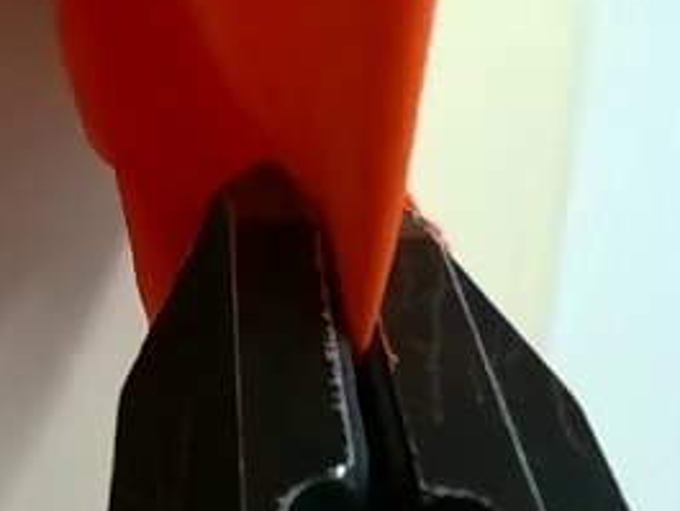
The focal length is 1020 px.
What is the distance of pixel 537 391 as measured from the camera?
67 mm

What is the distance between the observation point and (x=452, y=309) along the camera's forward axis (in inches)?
2.75

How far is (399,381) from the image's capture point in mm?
64

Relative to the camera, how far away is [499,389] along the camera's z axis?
0.07 metres

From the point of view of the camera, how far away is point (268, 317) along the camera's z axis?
0.07 m

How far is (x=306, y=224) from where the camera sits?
7.1 cm

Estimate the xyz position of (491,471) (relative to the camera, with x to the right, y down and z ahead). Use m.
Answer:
(0.008, 0.012, 0.061)

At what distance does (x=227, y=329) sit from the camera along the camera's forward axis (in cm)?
6.4

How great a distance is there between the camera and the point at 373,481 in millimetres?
62

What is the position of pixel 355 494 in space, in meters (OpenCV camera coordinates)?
(0.001, 0.013, 0.059)

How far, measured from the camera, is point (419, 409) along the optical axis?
63 millimetres
